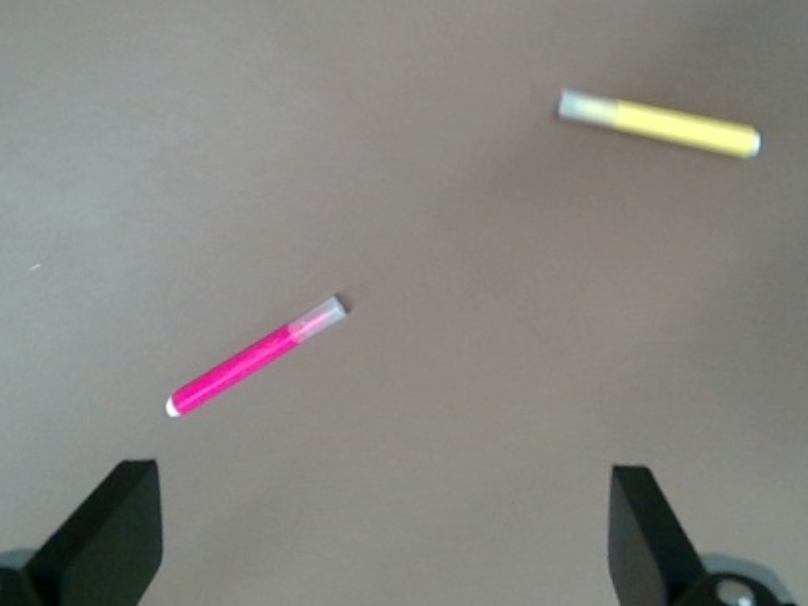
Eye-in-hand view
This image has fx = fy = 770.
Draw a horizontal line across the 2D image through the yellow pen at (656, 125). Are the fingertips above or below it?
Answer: below
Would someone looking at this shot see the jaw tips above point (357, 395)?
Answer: no
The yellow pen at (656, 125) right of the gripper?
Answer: yes
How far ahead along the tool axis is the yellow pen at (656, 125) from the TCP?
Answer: 33.6 cm
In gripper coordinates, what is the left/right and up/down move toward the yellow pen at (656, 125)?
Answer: right: 15.1 cm, then up: 7.3 cm
